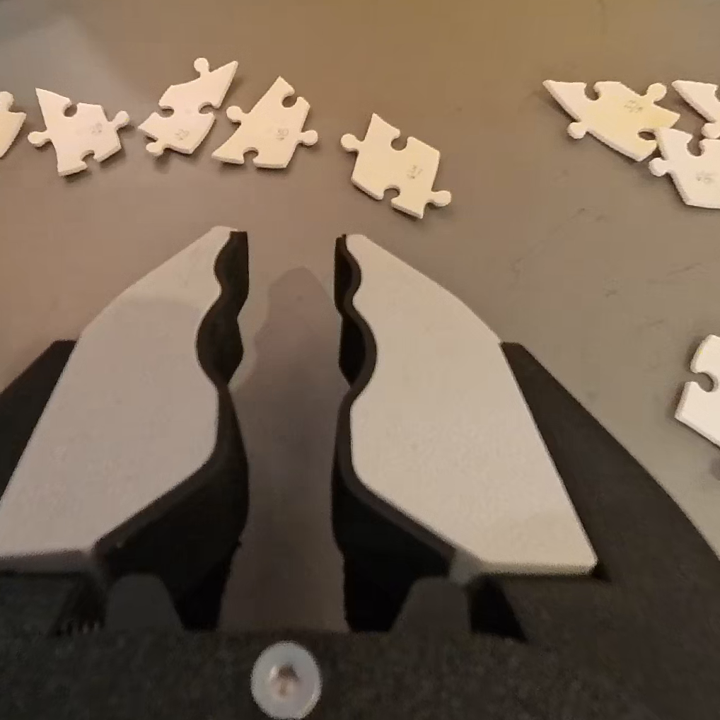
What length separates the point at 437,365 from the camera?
92 millimetres

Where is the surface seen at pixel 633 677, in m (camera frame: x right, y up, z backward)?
(0.025, -0.028, -0.061)

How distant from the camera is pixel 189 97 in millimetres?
191

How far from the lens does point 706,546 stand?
0.239 ft

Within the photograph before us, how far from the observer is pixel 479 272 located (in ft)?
0.582

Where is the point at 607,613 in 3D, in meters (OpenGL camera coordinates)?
(0.024, -0.025, -0.066)

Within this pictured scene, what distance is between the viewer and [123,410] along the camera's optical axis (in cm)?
7.8

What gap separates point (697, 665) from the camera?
63mm

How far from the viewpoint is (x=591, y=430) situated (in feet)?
0.278

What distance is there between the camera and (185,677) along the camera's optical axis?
52 millimetres

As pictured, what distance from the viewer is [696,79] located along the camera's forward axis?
19.9 cm
